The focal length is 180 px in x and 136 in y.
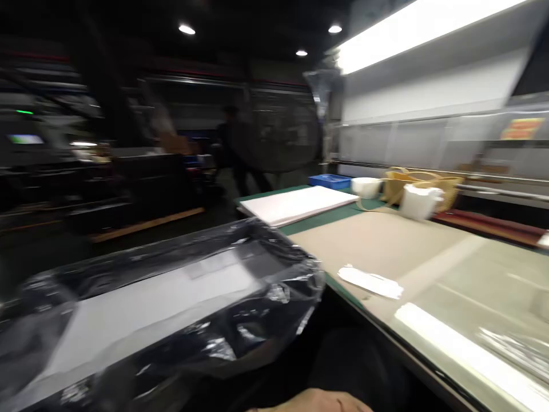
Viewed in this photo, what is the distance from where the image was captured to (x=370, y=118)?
85.9cm

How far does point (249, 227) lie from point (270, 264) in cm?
17.4

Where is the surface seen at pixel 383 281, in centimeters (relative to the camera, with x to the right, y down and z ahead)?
(22.9, 20.8, 35.6)

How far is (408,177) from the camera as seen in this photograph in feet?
2.43

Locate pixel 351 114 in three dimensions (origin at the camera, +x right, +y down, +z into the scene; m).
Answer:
(0.423, -0.659, 0.945)

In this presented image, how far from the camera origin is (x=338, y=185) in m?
1.05

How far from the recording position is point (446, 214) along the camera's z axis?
2.004 feet

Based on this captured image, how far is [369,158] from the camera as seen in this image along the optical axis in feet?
3.00

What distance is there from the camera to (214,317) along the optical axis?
289 mm

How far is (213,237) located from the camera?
60.7 cm

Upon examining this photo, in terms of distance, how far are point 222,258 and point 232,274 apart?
99 millimetres

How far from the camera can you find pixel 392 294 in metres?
0.33

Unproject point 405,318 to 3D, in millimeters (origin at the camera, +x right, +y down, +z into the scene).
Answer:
(722, 827, 927)

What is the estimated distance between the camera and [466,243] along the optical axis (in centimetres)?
48.2
